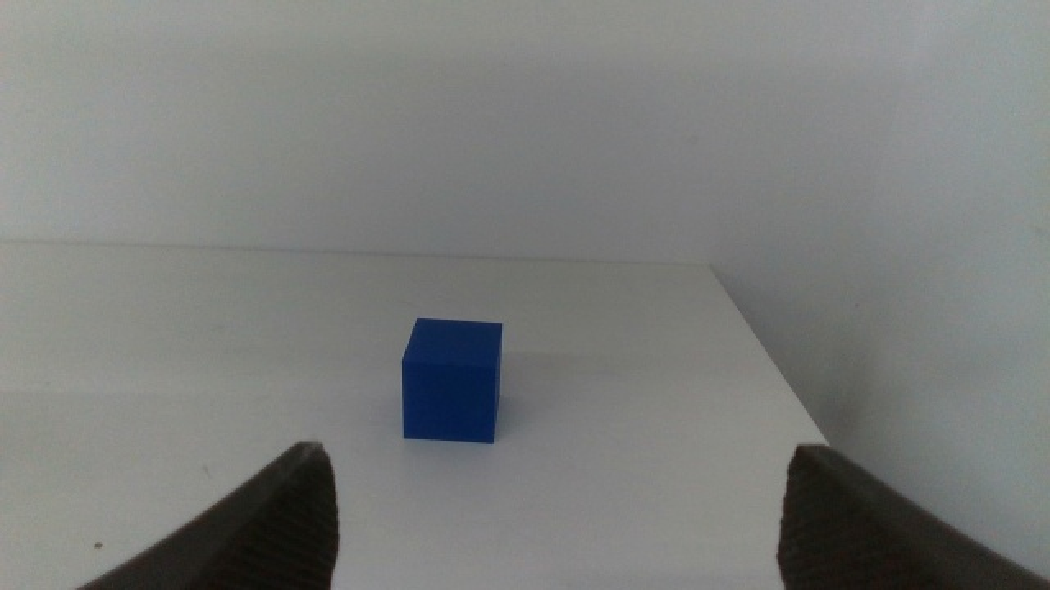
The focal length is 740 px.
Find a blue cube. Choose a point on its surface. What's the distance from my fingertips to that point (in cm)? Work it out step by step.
Where the fingertips would meet: at (566, 491), depth ≈ 11.9 cm
Blue cube: at (451, 381), depth ≈ 39.5 cm
Ahead = object depth - fingertip depth = 39.5 - 11.9 = 27.6 cm
Right of the fingertips ≈ -4.6 cm
Down from the fingertips ≈ 1.5 cm
Total distance = sqrt(ahead^2 + right^2 + down^2) = sqrt(27.6^2 + (-4.6)^2 + 1.5^2) = 28.0 cm
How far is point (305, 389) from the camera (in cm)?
44.9
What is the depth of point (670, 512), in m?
0.382
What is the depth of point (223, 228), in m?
0.645
